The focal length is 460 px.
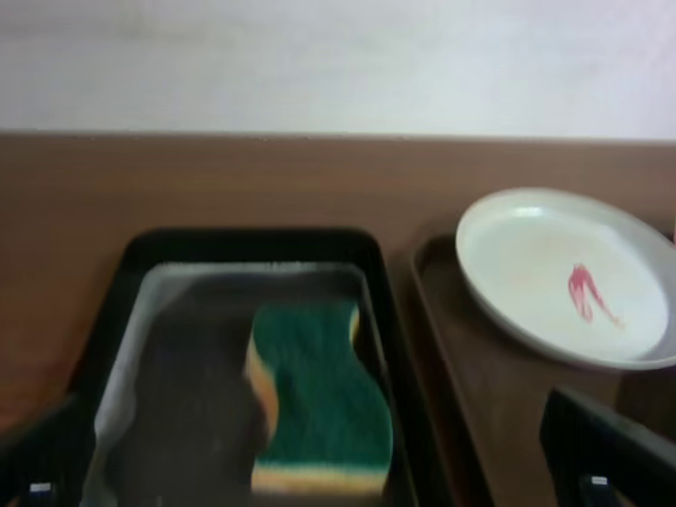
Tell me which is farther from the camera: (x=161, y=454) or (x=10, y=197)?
(x=10, y=197)

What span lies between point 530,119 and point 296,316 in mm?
502

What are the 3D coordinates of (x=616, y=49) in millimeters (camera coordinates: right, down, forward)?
(354, -259, 590)

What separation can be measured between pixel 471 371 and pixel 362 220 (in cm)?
18.9

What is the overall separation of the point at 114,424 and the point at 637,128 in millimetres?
742

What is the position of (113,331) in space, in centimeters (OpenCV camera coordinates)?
(-14.9, 5.2, 29.6)

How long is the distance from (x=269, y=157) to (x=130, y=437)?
36.8 cm

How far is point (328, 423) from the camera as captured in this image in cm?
23.7

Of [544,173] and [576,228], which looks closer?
[576,228]

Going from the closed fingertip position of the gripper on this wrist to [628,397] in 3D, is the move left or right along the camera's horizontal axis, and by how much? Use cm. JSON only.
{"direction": "right", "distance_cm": 19.3}

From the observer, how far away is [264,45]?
0.538 meters

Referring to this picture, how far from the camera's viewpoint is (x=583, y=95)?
62.2 cm

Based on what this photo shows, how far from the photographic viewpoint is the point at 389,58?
1.851 ft

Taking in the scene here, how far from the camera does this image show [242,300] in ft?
1.123

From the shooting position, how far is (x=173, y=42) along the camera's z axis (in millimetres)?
524

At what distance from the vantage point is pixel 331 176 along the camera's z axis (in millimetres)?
515

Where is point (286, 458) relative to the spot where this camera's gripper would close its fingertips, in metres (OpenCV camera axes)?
(-0.021, 0.067, 0.129)

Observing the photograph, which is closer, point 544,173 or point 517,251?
point 517,251

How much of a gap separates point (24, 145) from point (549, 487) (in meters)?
0.620

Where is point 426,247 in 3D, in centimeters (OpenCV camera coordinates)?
(7.6, -0.6, 40.3)

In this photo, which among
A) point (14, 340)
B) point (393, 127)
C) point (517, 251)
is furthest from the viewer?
point (393, 127)

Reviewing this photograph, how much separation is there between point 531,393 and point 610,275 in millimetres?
155

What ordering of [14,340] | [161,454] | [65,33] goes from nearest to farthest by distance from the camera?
[161,454], [14,340], [65,33]

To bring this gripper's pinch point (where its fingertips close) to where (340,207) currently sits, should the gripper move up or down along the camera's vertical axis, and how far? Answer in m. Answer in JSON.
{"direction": "up", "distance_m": 0.080}

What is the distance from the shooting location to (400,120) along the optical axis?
2.019ft

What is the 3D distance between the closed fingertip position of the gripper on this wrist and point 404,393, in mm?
190

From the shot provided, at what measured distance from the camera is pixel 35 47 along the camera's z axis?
0.508 meters
